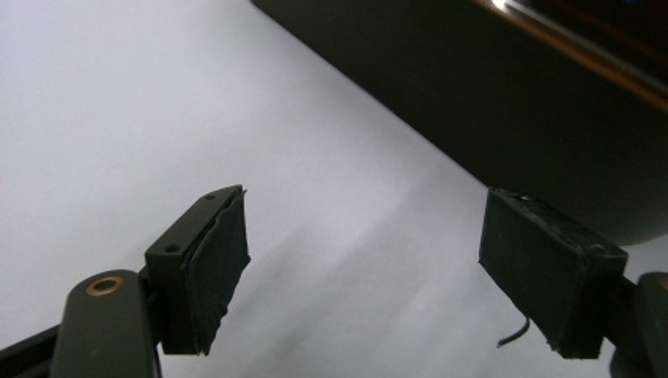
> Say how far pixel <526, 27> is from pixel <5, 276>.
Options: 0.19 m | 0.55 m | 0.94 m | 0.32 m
0.19 m
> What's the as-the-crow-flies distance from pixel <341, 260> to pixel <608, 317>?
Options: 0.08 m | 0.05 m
0.08 m
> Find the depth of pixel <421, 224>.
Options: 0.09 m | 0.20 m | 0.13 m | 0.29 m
0.13 m
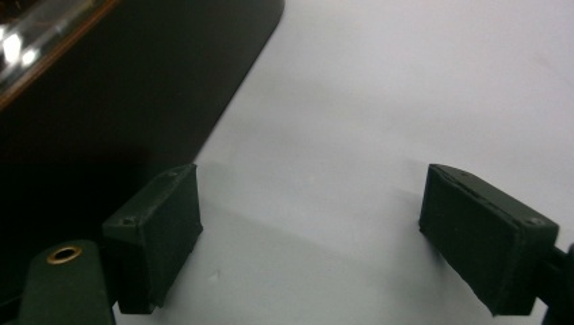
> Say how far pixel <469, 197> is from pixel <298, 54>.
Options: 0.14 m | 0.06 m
0.14 m
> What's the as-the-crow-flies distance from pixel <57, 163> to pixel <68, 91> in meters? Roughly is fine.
0.02 m
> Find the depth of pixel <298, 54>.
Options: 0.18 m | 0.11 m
0.18 m
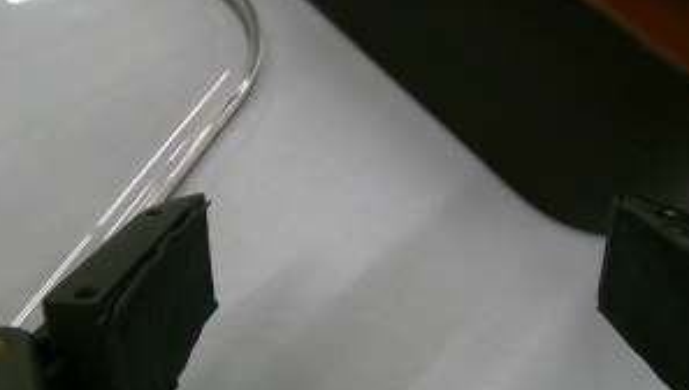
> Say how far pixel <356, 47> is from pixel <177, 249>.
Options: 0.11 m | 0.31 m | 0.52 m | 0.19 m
0.11 m
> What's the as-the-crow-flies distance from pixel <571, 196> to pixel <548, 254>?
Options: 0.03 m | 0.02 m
0.02 m
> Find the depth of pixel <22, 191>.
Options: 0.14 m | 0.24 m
0.14 m
